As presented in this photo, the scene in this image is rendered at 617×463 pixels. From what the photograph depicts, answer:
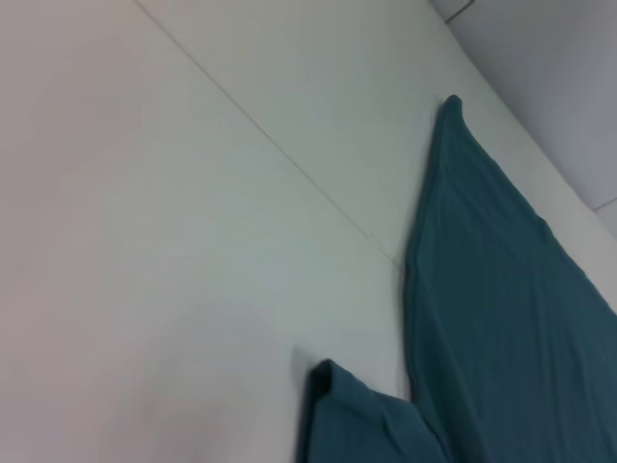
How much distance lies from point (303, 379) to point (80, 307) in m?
0.103

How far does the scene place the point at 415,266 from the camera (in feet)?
1.251

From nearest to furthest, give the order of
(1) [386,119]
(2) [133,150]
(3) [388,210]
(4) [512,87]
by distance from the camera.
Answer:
(2) [133,150]
(3) [388,210]
(1) [386,119]
(4) [512,87]

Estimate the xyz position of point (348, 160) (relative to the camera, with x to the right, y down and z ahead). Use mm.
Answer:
(31, -50, 394)

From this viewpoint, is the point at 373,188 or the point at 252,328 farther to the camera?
the point at 373,188

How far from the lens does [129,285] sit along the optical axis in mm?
210

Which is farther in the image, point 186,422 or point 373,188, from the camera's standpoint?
point 373,188

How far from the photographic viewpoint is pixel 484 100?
2.599ft

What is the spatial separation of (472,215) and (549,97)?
1.463 ft

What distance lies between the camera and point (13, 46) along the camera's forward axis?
22.6 cm

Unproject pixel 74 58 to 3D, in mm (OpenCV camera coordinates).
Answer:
(-95, -74, 247)

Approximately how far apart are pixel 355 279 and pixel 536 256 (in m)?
0.344

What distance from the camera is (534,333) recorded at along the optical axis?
487 mm

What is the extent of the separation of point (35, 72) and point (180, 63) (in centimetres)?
9.0

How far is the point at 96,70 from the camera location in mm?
254

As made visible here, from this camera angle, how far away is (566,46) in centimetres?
81.9

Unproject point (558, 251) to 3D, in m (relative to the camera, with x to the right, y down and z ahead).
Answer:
(0.285, 0.018, 0.660)

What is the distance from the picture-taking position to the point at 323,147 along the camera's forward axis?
0.377 m

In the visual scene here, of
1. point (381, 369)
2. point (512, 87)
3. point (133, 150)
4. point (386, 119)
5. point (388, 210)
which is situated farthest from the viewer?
point (512, 87)

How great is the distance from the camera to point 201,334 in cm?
22.4

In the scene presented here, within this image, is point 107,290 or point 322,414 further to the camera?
point 322,414

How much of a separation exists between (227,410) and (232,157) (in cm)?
13.1
